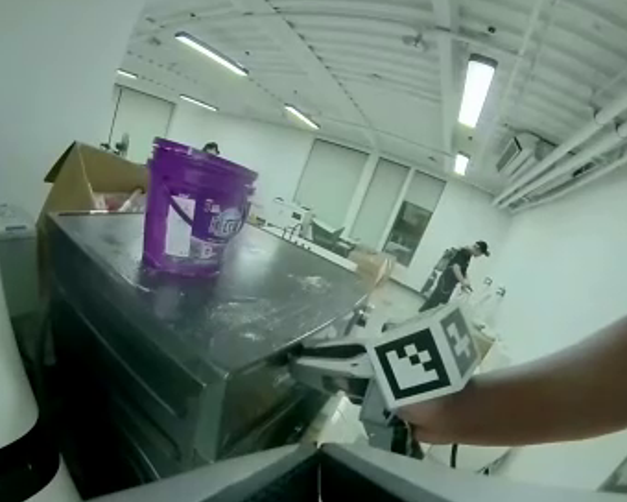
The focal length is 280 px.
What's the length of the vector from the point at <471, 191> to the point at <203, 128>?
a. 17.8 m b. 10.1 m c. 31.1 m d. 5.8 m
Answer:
d. 5.8 m
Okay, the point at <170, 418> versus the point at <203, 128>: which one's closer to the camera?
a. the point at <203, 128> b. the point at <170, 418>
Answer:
b. the point at <170, 418>
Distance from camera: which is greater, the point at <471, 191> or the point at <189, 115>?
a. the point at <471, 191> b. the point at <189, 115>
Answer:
b. the point at <189, 115>
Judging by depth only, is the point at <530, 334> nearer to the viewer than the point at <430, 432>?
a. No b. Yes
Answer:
a. No
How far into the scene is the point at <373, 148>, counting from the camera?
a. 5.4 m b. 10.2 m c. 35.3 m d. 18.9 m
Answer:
a. 5.4 m
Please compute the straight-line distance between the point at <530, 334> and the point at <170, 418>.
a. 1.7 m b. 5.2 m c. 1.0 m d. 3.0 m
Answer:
d. 3.0 m
